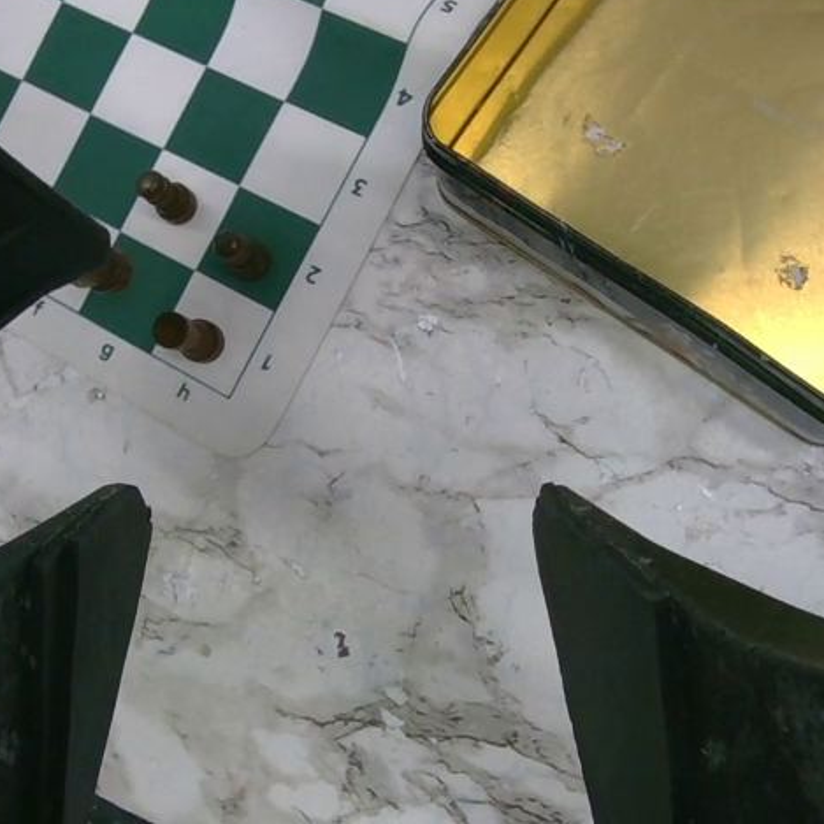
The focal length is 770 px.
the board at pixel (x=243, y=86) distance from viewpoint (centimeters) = 29.7
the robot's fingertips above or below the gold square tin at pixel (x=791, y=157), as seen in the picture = below
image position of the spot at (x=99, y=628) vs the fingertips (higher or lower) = lower
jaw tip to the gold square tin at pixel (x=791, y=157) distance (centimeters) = 21.0
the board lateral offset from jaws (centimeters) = 4.2 to the left
